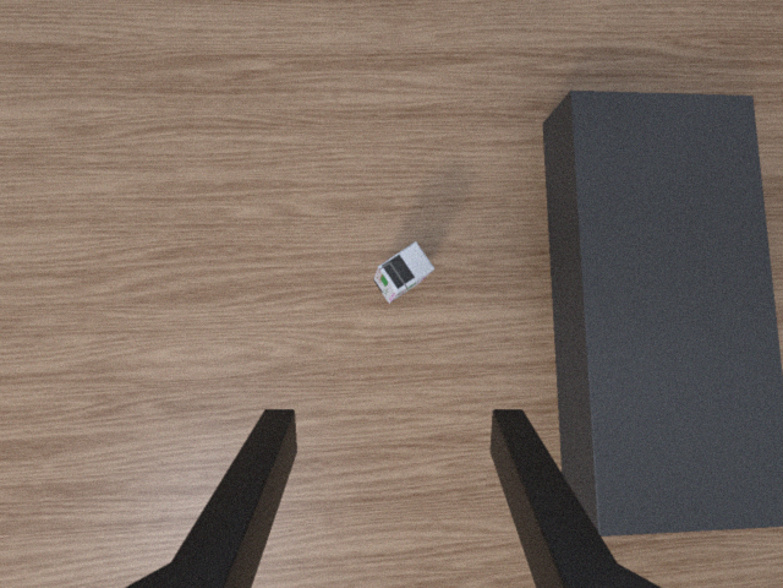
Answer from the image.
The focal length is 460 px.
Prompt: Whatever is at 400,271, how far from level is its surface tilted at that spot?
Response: 0°

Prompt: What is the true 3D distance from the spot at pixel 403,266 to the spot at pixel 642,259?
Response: 139 millimetres

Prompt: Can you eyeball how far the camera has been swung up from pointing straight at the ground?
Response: 8°

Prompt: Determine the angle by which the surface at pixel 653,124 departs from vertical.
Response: 90°

